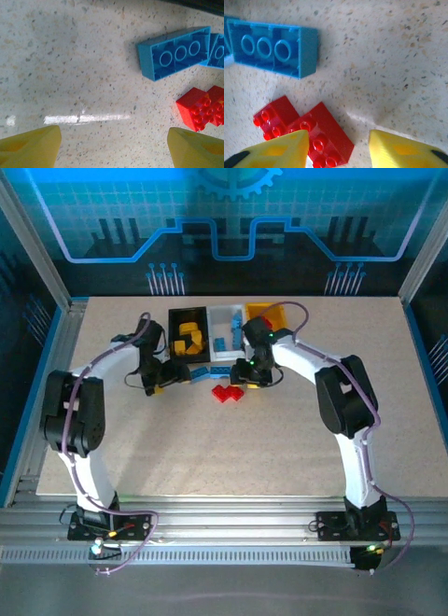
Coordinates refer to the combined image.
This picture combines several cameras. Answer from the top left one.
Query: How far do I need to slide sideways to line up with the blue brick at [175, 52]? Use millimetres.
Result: Right 52 mm
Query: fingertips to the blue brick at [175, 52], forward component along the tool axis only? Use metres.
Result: ~0.048 m
